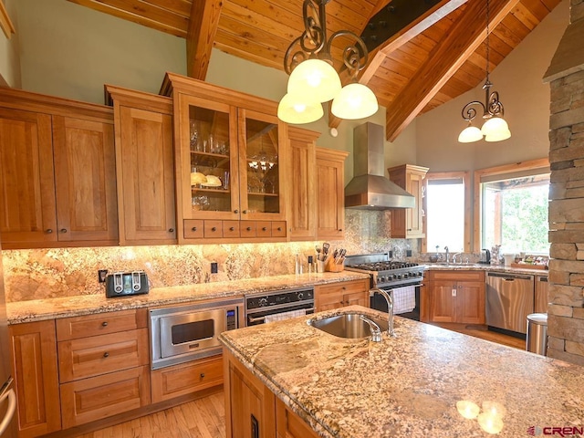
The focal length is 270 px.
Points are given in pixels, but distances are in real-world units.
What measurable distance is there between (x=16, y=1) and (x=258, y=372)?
10.9 ft

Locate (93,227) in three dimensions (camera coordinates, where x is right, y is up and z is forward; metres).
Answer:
(-1.58, -0.07, 2.16)

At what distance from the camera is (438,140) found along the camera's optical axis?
15.3ft

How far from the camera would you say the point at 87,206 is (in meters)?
2.15

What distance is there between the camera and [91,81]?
96.3 inches

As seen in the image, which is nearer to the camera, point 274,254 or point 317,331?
point 317,331

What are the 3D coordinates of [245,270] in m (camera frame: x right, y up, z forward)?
(-0.54, -0.60, 3.14)

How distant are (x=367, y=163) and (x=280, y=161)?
161 cm

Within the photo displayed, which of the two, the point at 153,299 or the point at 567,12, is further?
the point at 567,12

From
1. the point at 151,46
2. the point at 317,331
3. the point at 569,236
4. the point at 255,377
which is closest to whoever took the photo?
the point at 255,377

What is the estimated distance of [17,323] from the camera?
5.63 feet

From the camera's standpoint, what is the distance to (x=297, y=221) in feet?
10.3

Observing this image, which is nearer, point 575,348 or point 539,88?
point 575,348

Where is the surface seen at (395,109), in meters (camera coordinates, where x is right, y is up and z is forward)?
(1.70, 1.81, 4.46)

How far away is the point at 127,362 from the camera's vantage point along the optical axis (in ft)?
6.70

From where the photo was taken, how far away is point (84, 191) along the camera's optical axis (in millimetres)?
2145

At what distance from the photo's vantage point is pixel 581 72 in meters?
1.66

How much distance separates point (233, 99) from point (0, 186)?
1878 millimetres

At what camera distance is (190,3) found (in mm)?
2576

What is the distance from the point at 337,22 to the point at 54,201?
3304 millimetres

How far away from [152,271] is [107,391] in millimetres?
992

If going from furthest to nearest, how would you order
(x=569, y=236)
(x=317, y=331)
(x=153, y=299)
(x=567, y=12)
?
(x=567, y=12), (x=153, y=299), (x=569, y=236), (x=317, y=331)

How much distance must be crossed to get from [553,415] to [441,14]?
3.13 m
